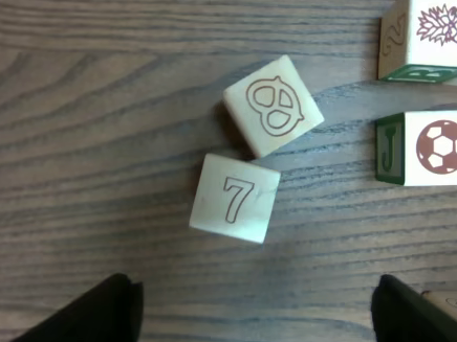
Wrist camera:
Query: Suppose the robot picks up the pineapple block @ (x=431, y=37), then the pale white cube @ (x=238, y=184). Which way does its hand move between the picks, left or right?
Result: Left
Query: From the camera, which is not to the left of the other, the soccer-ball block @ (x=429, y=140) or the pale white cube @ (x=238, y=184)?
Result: The soccer-ball block
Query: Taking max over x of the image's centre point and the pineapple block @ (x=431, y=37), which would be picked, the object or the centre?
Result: The object
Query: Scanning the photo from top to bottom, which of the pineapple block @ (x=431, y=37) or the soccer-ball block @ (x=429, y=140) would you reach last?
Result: The soccer-ball block
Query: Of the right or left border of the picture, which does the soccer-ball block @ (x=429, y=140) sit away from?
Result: Left
